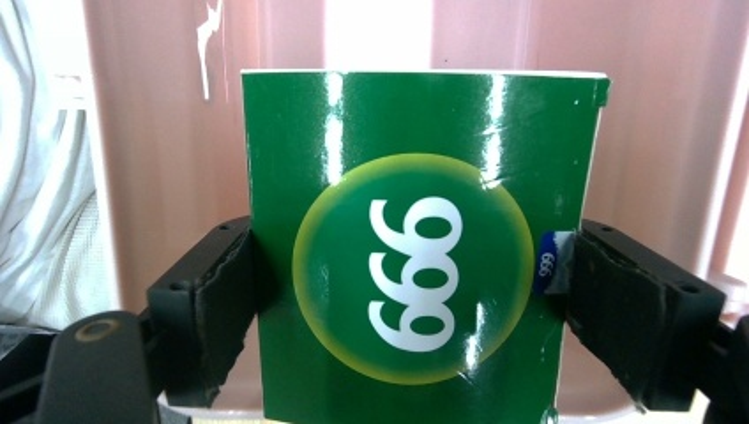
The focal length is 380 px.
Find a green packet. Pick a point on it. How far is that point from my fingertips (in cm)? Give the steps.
Where the fingertips would meet: at (403, 241), depth ≈ 11.2 cm
Green packet: at (419, 168), depth ≈ 7.9 cm
Forward = object depth − fingertip depth = 7.9 − 11.2 = -3.3 cm
Right of the fingertips ≈ 0.1 cm
Down from the fingertips ≈ -1.7 cm
Distance = √(forward² + right² + down²) = √((-3.3)² + 0.1² + (-1.7)²) = 3.7 cm
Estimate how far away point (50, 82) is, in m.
0.24
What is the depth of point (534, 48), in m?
0.21
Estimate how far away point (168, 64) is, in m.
0.21
